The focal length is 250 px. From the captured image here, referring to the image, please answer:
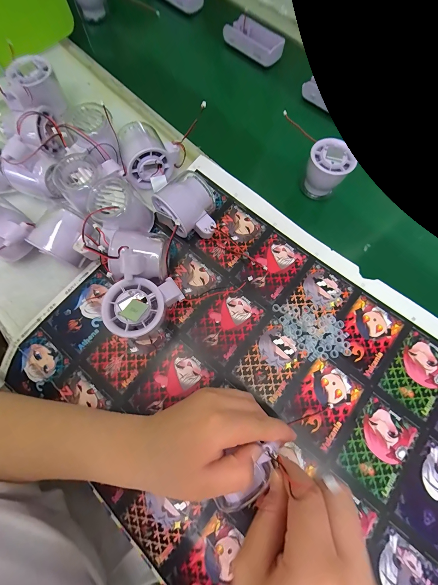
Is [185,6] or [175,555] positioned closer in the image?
[175,555]

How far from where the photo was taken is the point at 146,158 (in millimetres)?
301

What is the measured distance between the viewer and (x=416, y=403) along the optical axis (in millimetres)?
267

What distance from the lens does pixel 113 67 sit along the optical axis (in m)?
0.641

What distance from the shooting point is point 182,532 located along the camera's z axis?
0.227m

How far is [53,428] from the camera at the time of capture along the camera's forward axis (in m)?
0.218

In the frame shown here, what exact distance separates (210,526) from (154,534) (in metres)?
0.055

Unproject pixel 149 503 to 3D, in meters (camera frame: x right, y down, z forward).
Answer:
(-0.067, 0.202, 0.237)

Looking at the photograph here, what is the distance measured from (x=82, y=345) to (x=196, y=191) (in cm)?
22.0

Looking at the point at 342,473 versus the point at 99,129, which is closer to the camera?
the point at 342,473

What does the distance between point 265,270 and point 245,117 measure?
517 millimetres

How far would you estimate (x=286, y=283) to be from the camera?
306 millimetres

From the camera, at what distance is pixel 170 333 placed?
28.7 cm

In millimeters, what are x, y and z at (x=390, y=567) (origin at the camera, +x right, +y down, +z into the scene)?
(155, 249, 224)

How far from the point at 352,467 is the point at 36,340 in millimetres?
363

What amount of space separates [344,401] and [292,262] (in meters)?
0.169

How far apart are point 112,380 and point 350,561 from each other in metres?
0.237

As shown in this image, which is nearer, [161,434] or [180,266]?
[161,434]

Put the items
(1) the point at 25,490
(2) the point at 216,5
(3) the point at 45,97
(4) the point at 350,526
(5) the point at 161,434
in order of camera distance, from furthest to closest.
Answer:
1. (2) the point at 216,5
2. (3) the point at 45,97
3. (1) the point at 25,490
4. (5) the point at 161,434
5. (4) the point at 350,526

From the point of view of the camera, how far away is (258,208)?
1.095 ft

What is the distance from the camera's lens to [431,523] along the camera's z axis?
0.235 metres

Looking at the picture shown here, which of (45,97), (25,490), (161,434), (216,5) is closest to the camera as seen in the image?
(161,434)

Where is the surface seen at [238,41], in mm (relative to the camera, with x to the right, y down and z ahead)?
(36, -457, 451)
